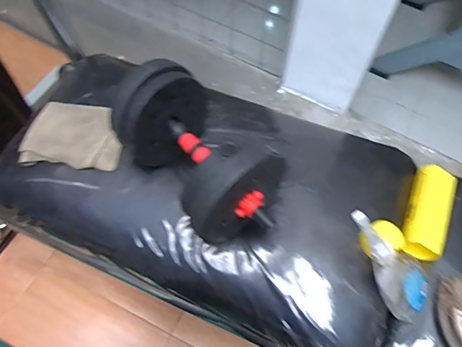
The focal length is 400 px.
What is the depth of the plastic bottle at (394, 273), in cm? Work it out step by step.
Opposite edges: (360, 210), (401, 320)
True size ≈ 19.9 cm
Size in the image = √((401 - 360)² + (320 - 210)²) = 117 px
Distance from the camera = focal length · true size / size in the image = 400 · 19.9 / 117 = 68.0 cm
